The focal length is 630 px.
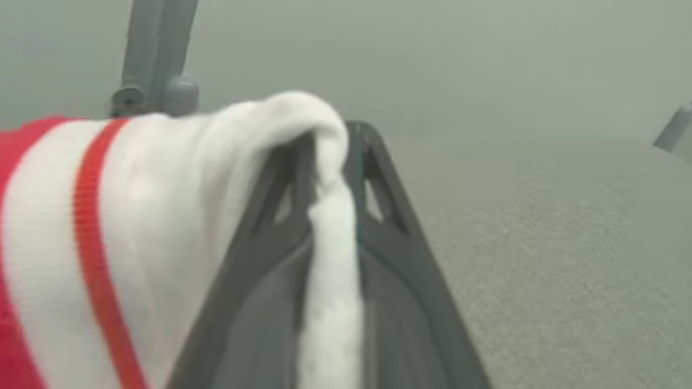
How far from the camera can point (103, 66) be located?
64.7 centimetres

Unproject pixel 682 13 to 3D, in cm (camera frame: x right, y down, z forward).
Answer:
(55.5, -29.9, 103.0)

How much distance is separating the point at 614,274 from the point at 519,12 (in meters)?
0.53

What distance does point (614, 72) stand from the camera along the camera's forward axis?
1.06 m

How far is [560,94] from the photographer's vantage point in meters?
1.03

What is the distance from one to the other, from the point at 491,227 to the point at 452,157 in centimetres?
9.0

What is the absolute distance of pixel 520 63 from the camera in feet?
3.09

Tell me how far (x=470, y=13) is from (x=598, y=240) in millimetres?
450

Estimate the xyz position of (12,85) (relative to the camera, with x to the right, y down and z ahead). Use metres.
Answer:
(-0.344, -0.111, 0.617)

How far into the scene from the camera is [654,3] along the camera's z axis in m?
0.98

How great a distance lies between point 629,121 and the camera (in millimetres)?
1176

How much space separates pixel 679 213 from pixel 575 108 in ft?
1.83

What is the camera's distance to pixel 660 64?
109.8cm

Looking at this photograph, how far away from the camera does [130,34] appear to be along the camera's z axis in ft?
2.09

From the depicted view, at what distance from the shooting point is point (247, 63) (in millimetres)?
736

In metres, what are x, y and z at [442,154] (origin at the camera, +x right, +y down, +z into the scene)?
(0.077, -0.033, 0.510)
